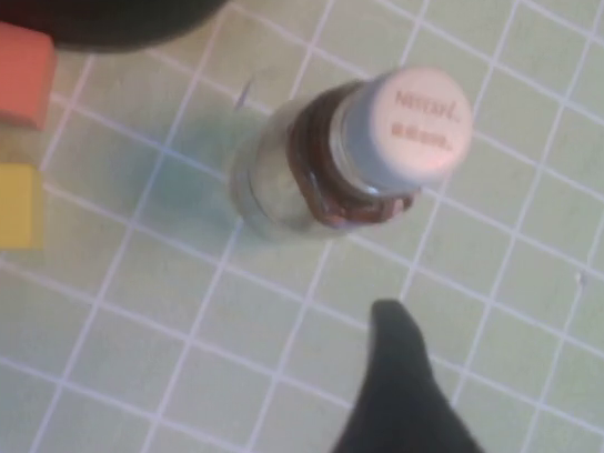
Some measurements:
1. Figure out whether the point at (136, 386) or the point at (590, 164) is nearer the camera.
the point at (136, 386)
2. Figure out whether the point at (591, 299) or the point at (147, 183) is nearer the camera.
the point at (147, 183)
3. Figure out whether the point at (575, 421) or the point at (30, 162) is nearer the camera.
the point at (30, 162)
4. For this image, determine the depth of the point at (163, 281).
33.8 centimetres
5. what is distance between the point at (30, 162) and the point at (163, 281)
8.8 centimetres
